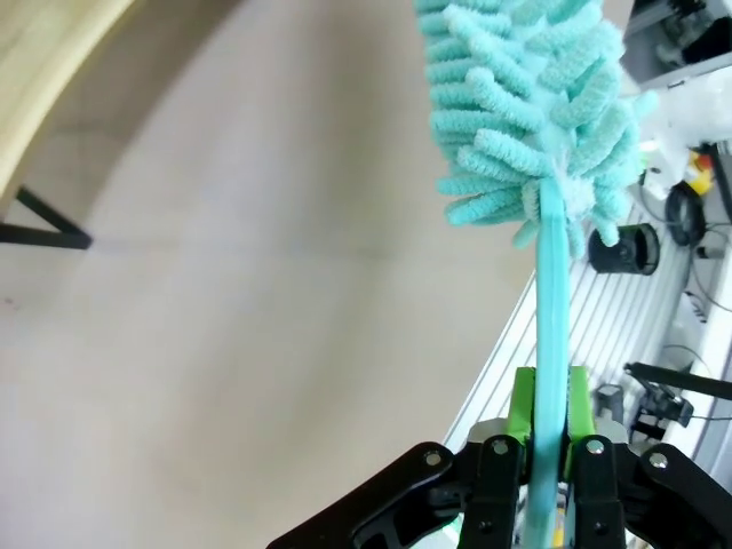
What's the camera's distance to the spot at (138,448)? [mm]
approximately 272 millimeters
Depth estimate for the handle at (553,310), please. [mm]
approximately 115 millimeters
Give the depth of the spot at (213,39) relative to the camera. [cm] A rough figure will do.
approximately 30 centimeters
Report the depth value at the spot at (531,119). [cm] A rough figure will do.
approximately 12 centimeters
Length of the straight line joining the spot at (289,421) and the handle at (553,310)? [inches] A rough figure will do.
approximately 11 inches
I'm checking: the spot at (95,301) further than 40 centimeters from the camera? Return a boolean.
false
